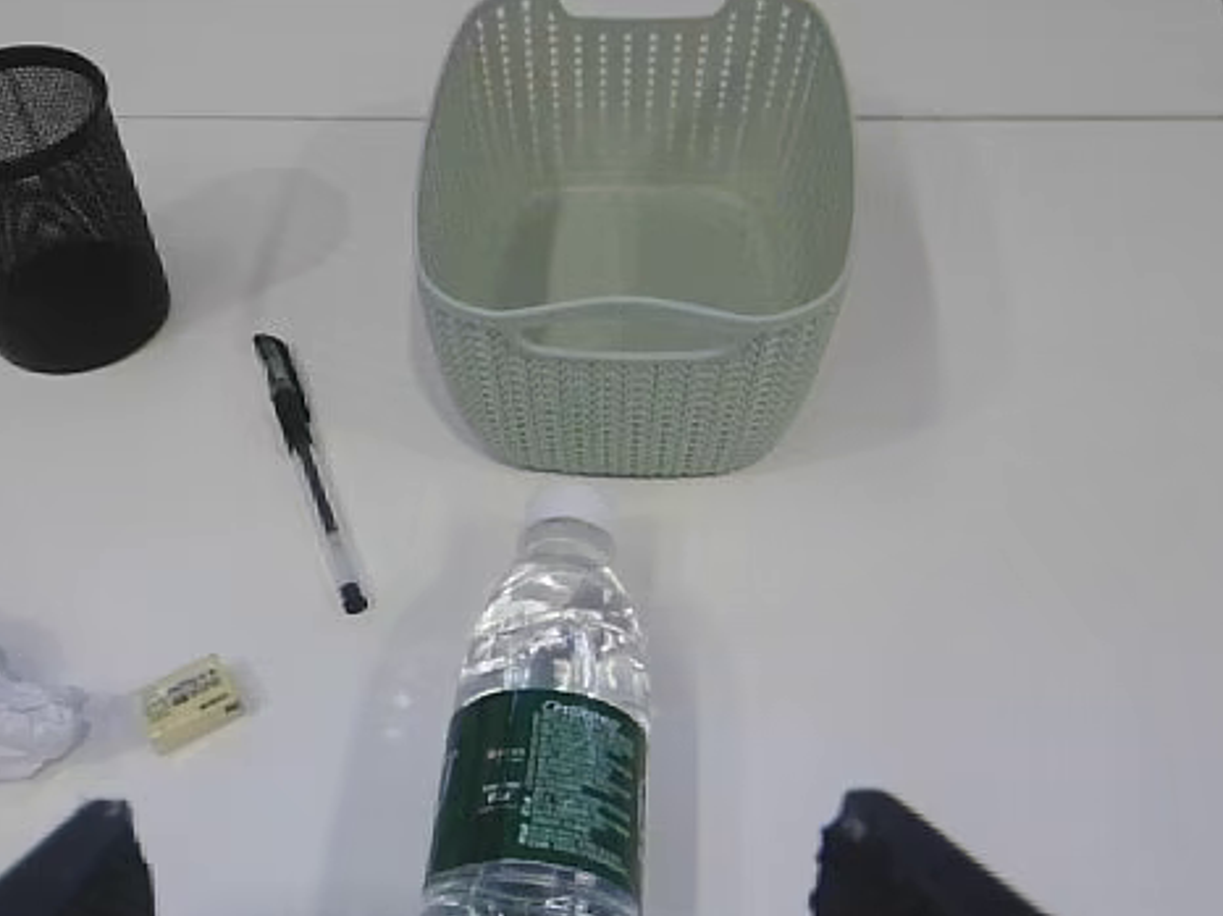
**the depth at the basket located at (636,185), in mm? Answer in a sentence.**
Measured from the camera, the basket located at (636,185) is 594 mm away.

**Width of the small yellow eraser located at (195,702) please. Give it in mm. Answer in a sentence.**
The small yellow eraser located at (195,702) has a width of 31 mm.

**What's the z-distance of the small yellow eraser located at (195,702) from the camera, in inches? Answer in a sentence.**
Seen from the camera, the small yellow eraser located at (195,702) lies at a depth of 16.9 in.

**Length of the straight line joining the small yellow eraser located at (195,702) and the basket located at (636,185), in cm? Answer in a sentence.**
The segment joining the small yellow eraser located at (195,702) and the basket located at (636,185) has a length of 32.1 cm.

